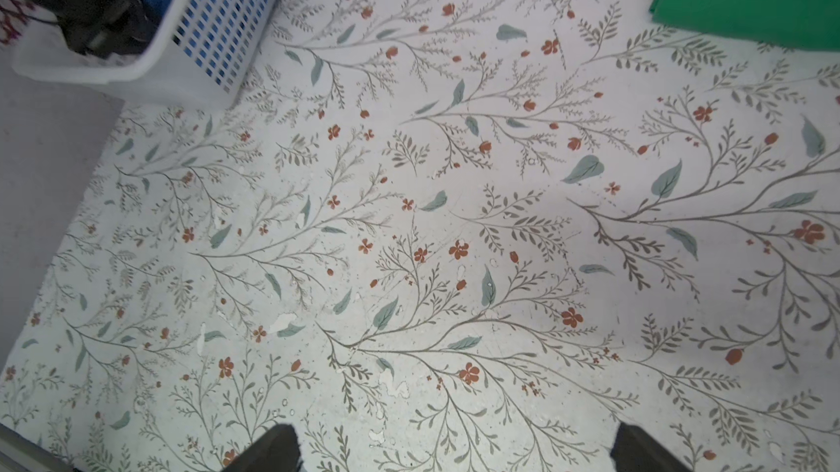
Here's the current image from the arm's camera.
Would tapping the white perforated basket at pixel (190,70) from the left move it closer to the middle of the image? Yes.
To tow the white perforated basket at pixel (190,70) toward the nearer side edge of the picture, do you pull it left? Yes.
